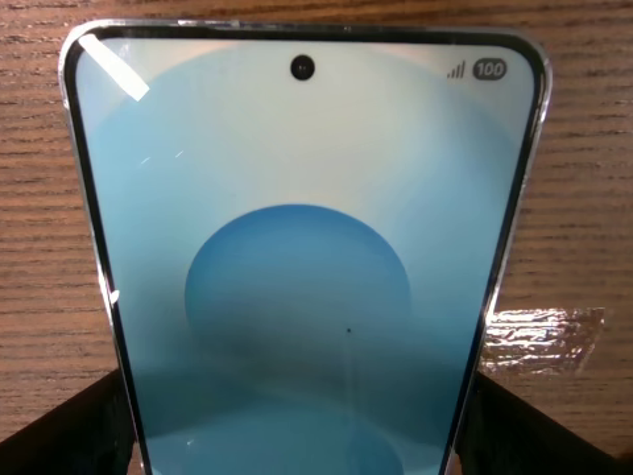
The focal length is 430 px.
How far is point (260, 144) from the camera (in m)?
0.06
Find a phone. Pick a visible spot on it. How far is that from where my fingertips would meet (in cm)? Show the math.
Where the fingertips would meet: pixel (295, 390), depth ≈ 9.5 cm
Phone: pixel (303, 153), depth ≈ 6.5 cm
Ahead = object depth - fingertip depth = 6.5 - 9.5 = -3.0 cm
Right of the fingertips ≈ 0.2 cm
Down from the fingertips ≈ -4.7 cm
Straight-line distance = √(ahead² + right² + down²) = √((-3.0)² + 0.2² + (-4.7)²) = 5.6 cm
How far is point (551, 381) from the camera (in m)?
0.10
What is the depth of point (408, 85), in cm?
6.1
